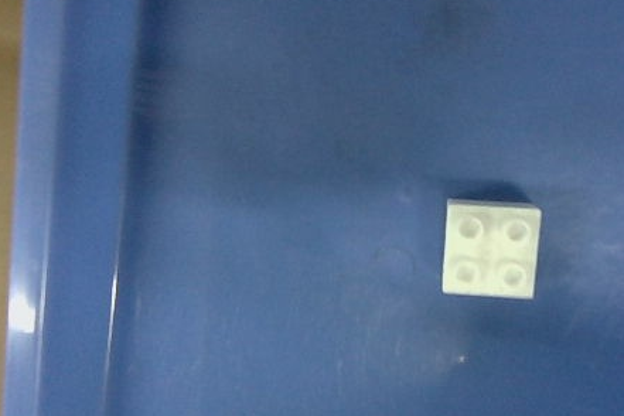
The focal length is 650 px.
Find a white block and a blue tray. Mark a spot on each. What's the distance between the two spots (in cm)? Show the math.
White block: at (493, 235), depth ≈ 23.5 cm
Blue tray: at (269, 78), depth ≈ 25.1 cm
Gap across the image ≈ 10.3 cm
Depth gap = 25.1 - 23.5 = 1.6 cm
Straight-line distance = sqrt(gap across the image^2 + depth gap^2) = sqrt(10.3^2 + 1.6^2) = 10.4 cm
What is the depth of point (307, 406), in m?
0.273
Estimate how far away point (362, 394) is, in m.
0.270
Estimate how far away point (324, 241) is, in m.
0.260
